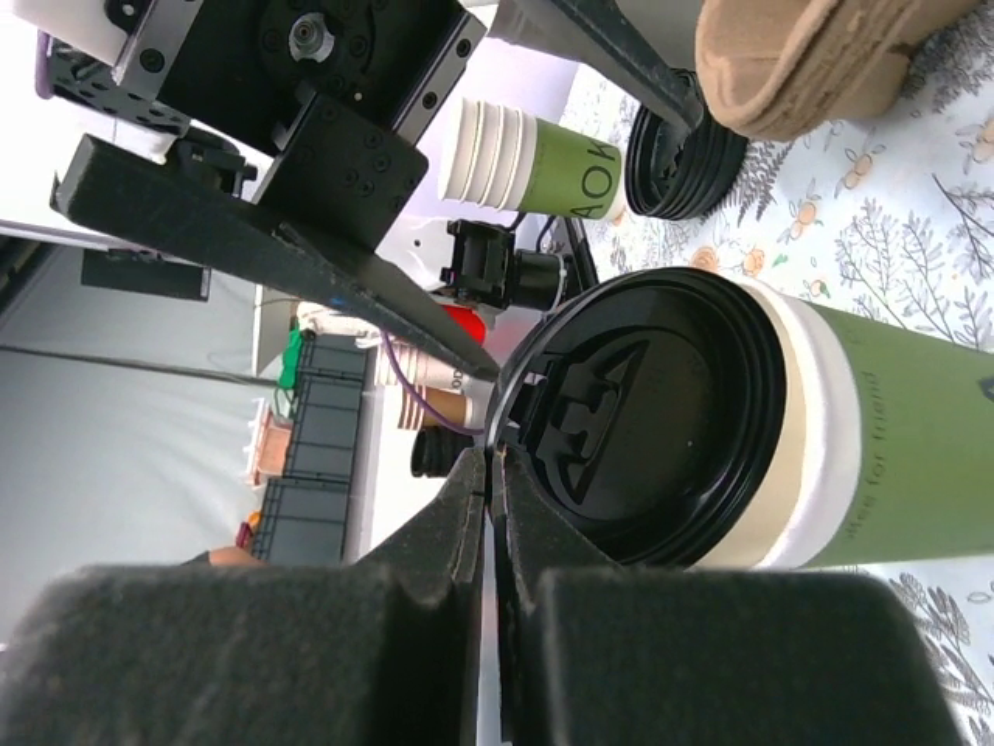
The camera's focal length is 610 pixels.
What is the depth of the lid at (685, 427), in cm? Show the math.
Actual span: about 6.6 cm
Endpoints: (543, 346), (765, 473)
Span in pixels = sqrt((765 - 543)^2 + (473 - 346)^2) = 256 px
Depth = focal length * actual span / span in pixels = 610 * 6.6 / 256 = 15.7 cm
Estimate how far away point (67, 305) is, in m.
3.30
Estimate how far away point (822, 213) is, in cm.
30.0
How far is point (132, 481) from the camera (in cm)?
281.8
